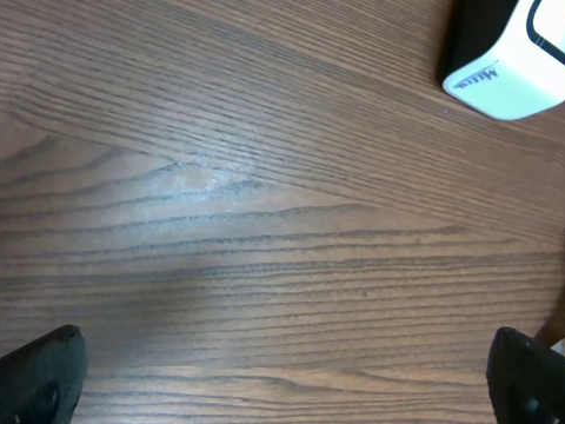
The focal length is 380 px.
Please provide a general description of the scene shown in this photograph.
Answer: The photograph looks down on a brown wooden surface that is mostly bare. A black and pale, rounded-corner object is partly visible at the upper right, and part of a brown item appears at the right edge. The dark tips of a gripper are visible in the two lower corners.
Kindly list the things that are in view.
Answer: In view are a wooden surface, a black and pale object with rounded corners, part of a brown item at the right edge, and two dark gripper tips.
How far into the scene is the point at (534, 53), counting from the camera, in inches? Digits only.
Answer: 10.3
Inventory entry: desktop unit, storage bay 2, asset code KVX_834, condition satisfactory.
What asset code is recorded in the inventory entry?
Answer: The recorded asset code is KVX_834.
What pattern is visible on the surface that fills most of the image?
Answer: The surface shows a pattern of dark, wavy grain lines.
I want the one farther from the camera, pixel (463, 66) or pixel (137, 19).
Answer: pixel (463, 66)
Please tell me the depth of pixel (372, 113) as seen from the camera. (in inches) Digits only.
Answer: 11.1
